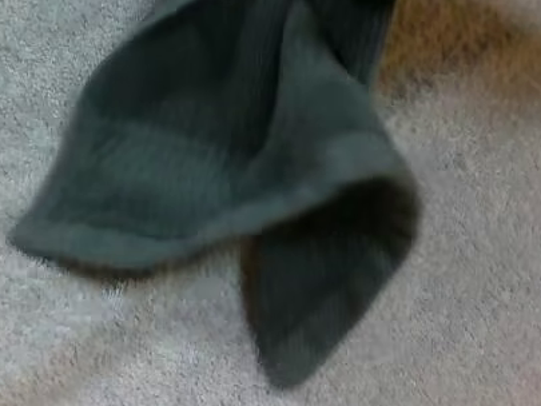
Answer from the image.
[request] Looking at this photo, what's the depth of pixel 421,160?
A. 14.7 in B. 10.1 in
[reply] A.
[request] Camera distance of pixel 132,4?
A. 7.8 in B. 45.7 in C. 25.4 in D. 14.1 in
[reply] D.
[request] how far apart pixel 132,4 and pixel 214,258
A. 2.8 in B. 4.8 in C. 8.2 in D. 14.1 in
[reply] B.
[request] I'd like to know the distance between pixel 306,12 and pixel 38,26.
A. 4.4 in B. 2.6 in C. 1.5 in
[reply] A.
